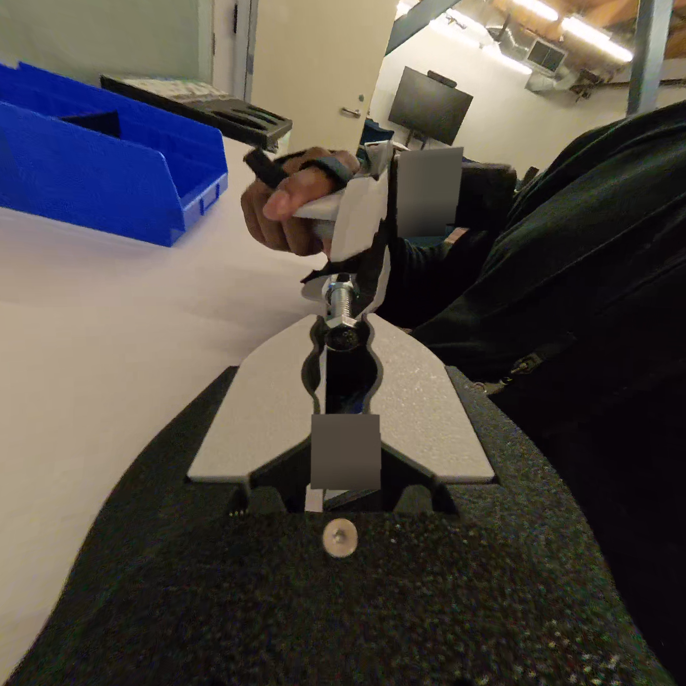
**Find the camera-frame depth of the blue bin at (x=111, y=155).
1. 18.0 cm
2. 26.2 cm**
2

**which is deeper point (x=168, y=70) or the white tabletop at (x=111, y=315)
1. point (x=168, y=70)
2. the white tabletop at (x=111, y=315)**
1

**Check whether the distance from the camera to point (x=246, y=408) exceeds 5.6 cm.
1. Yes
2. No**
1

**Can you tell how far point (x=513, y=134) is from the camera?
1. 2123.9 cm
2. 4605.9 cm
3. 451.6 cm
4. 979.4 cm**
3

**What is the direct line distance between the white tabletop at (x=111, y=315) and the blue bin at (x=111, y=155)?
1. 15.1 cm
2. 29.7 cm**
1

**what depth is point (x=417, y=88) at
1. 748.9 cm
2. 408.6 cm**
2

